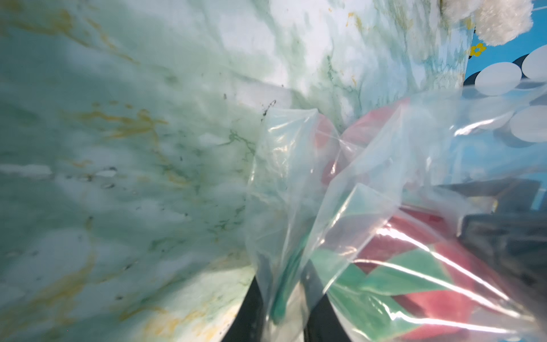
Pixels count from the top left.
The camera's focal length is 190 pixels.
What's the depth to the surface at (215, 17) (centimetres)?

8.2 cm or so.

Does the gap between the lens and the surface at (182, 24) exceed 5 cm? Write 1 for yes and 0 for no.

1

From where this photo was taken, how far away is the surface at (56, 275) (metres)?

Around 0.061 m.

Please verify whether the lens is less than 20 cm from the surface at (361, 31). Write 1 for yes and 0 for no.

1

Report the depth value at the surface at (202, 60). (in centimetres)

I'd say 8.1 cm.

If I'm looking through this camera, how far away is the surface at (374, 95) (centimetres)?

Its depth is about 18.3 cm.

